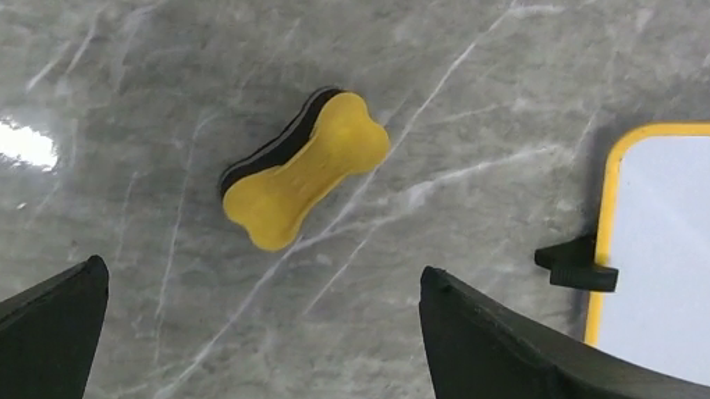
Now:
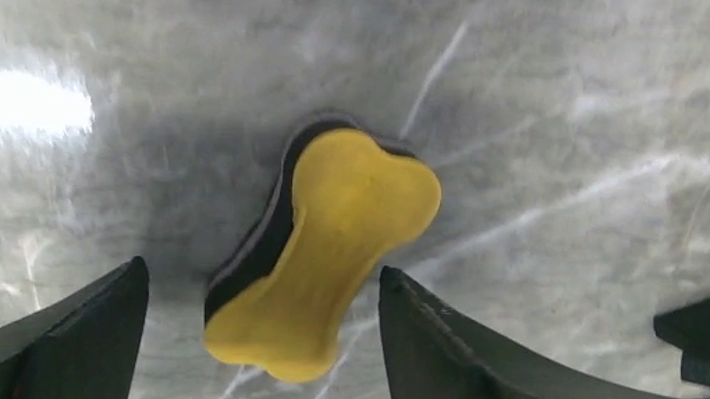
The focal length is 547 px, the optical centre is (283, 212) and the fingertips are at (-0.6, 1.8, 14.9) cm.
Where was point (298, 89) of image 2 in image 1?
[388, 55]
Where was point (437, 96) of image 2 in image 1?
[453, 79]
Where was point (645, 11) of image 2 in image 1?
[553, 60]
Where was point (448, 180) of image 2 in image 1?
[447, 131]
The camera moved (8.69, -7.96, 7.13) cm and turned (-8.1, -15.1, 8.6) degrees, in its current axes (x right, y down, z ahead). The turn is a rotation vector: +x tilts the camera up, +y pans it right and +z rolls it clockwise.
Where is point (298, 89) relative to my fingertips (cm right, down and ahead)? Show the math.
Same point in image 1: (388, 55)
Lens distortion: small
Without the rotation = (388, 55) rotated by (8.1, 15.1, -8.6) degrees = (524, -80)
Disparity in x = 524 − 298 = 226 px
Pixels from centre = 524 − 283 = 241 px
Depth = (focal length × move right − pixels from centre × move ahead) / disparity = (547 × 8.69 − 241 × 7.13) / 226 = (4753.43 − 1718.33) / 226 = 3035.1 / 226 = 13.4 cm
Right of the camera = (x − centre x) × depth / focal length = (298 − 283) × 13.4 / 547 = 0.4 cm
Down from the camera = (y − centre y) × depth / focal length = (89 − 212) × 13.4 / 547 = -3.0 cm
From the fingertips = (right, down, depth) − fingertips = (0.4, -3.0, 13.4) − (-0.6, 1.8, 14.9) = (1.0, -4.8, -1.5) cm
Between the fingers? no
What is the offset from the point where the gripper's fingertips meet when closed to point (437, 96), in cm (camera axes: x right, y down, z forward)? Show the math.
Same point in image 1: (453, 79)
Lens distortion: small
Without the rotation = (453, 79) rotated by (8.1, 15.1, -8.6) degrees = (610, -71)
Disparity in x = 610 − 437 = 173 px
Pixels from centre = 610 − 283 = 327 px
Depth = (focal length × move right − pixels from centre × move ahead) / disparity = (547 × 8.69 − 327 × 7.13) / 173 = (4753.43 − 2331.51) / 173 = 2421.92 / 173 = 14.0 cm
Right of the camera = (x − centre x) × depth / focal length = (437 − 283) × 14.0 / 547 = 3.9 cm
Down from the camera = (y − centre y) × depth / focal length = (96 − 212) × 14.0 / 547 = -3.0 cm
From the fingertips = (right, down, depth) − fingertips = (3.9, -3.0, 14.0) − (-0.6, 1.8, 14.9) = (4.5, -4.8, -0.9) cm
Between the fingers? no
